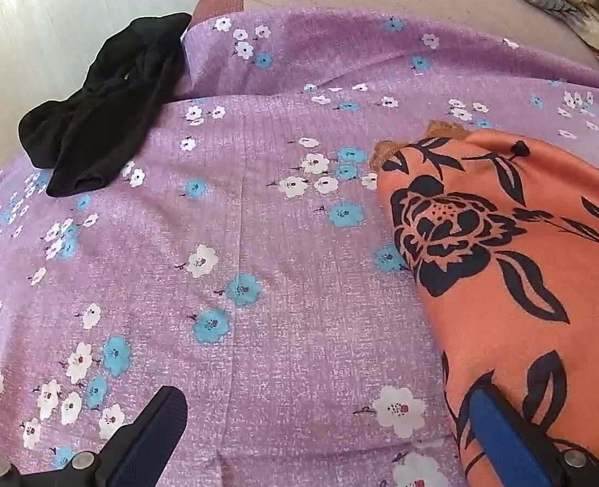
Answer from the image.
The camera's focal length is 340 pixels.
Operator: Find out if the spot at pixel (295, 236) is farther than 0.4 m from the camera
Format: JSON
Robot: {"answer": false}
Operator: Tell me: the spot at pixel (123, 250) or the spot at pixel (130, 363), which is nearer the camera? Format: JSON
Robot: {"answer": "spot at pixel (130, 363)"}
Operator: Can you tell me whether the spot at pixel (579, 456) or the spot at pixel (113, 231) is closer to the camera? Format: JSON
Robot: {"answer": "spot at pixel (579, 456)"}
Operator: closer one? the spot at pixel (385, 444) / the spot at pixel (172, 372)
Format: JSON
Robot: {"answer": "spot at pixel (385, 444)"}
Operator: How far are the spot at pixel (113, 231) and the spot at pixel (579, 456) from each other in m? Format: JSON
Robot: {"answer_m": 0.321}
Operator: how far the spot at pixel (172, 372) from the spot at pixel (123, 250)
(Unit: m) Format: JSON
Robot: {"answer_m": 0.125}
Operator: Determine the distance from the spot at pixel (295, 236) to the spot at pixel (130, 363). (Unit: m) Format: JSON
Robot: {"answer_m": 0.127}
